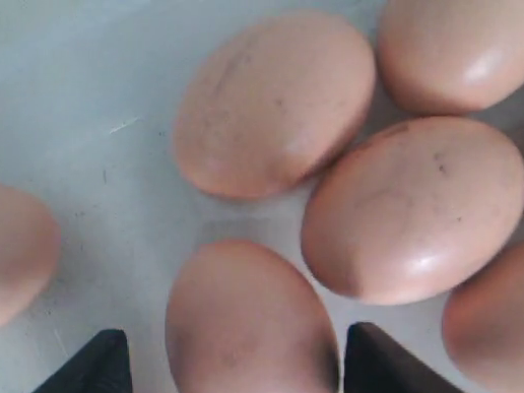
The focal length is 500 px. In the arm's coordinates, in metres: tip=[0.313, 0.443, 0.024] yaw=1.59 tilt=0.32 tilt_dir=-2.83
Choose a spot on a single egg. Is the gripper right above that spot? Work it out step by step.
Single egg: at (252, 350)
Going straight down, the gripper lands at: (236, 364)
Error right in the picture ≈ 0.004 m
Error up in the picture ≈ 0.008 m
Picture right, in the arm's axes = (cos(yaw), sin(yaw)) = (cos(1.59), sin(1.59)) = (-0.019, 1.000)
Picture up, in the arm's axes = (-sin(yaw), cos(yaw)) = (-1.000, -0.019)
Move = error right × picture right + error up × picture up = 0.004 × (-0.019, 1.000) + 0.008 × (-1.000, -0.019) = (-0.008, 0.004) m
New position = tip + move = (0.313, 0.443) + (-0.008, 0.004) = (0.305, 0.447) m
Length of the move = √((-0.008)² + 0.004²) = 0.009 m
Lined up (within 0.02 m)? 0.009 < 0.02, so yes
